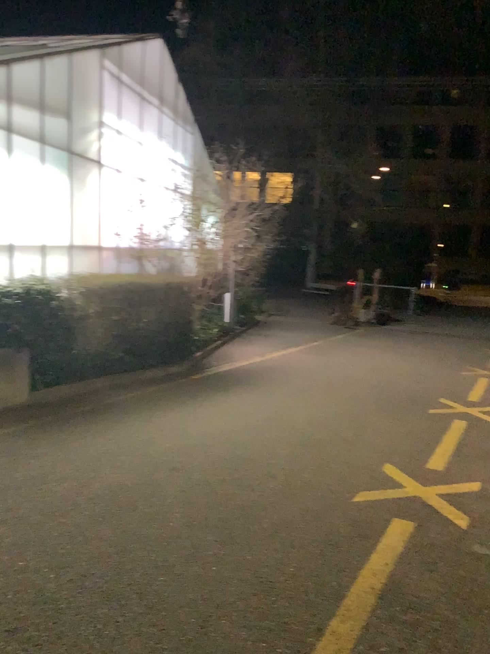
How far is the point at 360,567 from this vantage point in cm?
314

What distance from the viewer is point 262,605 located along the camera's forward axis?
277 cm

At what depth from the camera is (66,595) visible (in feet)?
9.12

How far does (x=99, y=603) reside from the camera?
107 inches

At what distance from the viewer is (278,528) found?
3570 millimetres

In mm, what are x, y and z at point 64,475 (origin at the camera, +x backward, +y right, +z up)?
(-4281, -1424, -1227)

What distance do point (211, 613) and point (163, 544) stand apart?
721mm

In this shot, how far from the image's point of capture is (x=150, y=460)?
15.4 feet

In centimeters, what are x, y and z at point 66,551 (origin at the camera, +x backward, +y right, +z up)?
(-318, -104, -136)

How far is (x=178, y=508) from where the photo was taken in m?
3.83

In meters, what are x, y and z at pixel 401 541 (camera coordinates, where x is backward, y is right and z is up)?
(-3.45, 1.00, -1.41)

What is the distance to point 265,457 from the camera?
15.9ft

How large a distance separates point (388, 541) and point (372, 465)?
125 centimetres

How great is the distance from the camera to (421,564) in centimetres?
320
